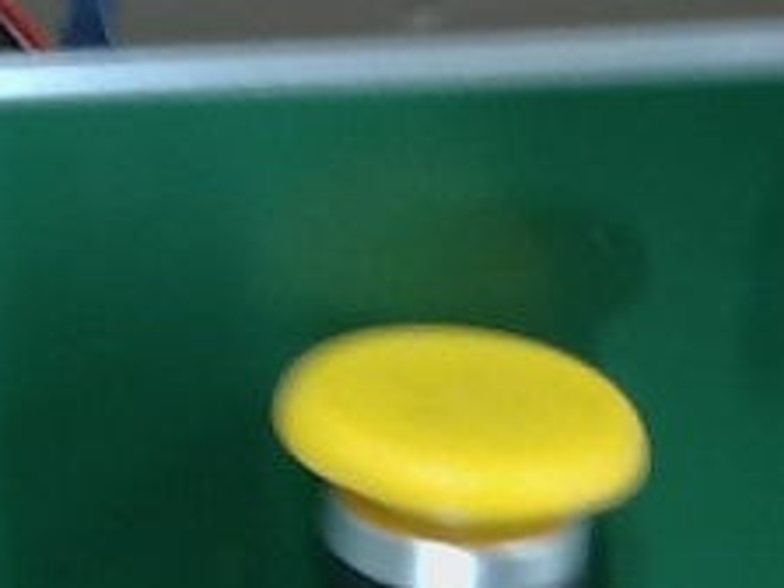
The yellow-capped button located at [467, 432], length end to end? Round it.
4 cm end to end.
For this image, determine the depth of the yellow-capped button located at [467, 432]. Round it.
It's about 18 cm away.
Is the yellow-capped button located at [467, 432] more than 4 cm in width? (yes/no)
No
